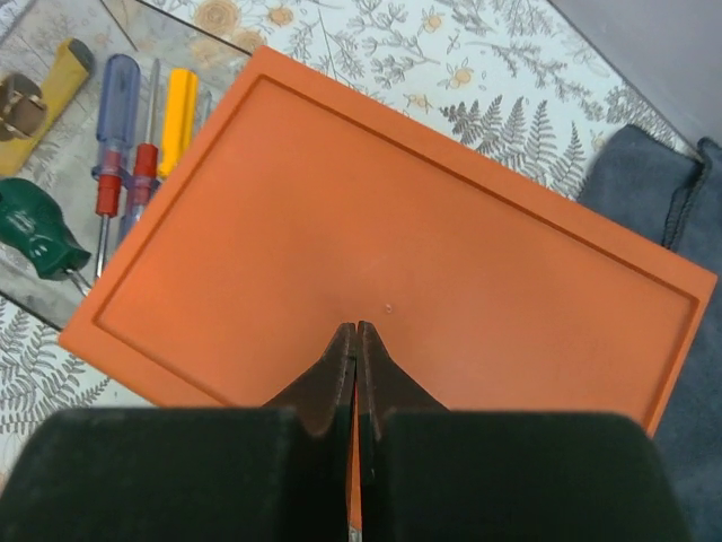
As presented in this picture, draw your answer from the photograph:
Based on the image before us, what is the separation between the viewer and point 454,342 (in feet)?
0.598

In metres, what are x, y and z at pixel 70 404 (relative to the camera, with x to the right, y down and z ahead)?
(-0.211, 0.093, 0.317)

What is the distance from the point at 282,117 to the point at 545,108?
0.842 feet

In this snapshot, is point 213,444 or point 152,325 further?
point 152,325

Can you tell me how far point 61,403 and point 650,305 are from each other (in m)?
0.373

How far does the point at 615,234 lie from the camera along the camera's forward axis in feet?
0.617

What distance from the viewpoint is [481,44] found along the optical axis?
0.376 metres

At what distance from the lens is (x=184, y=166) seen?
195 millimetres

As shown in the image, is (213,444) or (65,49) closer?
(213,444)

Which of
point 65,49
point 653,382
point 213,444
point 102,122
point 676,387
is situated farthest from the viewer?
point 65,49

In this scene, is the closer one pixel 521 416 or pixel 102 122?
pixel 521 416

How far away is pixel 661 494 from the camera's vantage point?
0.030m

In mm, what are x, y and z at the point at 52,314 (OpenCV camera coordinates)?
(-233, 29, 330)

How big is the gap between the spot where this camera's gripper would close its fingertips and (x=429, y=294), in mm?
49

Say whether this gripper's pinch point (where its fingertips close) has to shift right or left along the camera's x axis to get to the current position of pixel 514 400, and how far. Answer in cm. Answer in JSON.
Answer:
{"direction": "right", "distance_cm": 6.3}

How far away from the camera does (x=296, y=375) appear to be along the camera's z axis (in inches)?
7.07

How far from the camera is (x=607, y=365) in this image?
18.0 centimetres

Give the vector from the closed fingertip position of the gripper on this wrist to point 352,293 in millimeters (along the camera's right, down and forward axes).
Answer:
(-2, -12, 37)

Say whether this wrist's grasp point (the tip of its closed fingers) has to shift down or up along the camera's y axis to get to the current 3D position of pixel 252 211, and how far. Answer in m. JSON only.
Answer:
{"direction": "up", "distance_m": 0.047}

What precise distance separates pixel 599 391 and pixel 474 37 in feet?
1.051

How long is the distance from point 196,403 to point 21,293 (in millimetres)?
252

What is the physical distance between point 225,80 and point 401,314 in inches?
11.37

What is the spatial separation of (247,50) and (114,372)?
305 millimetres

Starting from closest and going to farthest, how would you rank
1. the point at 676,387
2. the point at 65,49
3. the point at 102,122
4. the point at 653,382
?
the point at 653,382 → the point at 102,122 → the point at 676,387 → the point at 65,49

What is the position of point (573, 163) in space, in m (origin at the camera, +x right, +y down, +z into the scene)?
(0.171, -0.091, 0.354)

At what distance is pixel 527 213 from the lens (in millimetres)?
192

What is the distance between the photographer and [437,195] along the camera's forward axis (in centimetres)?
19.5
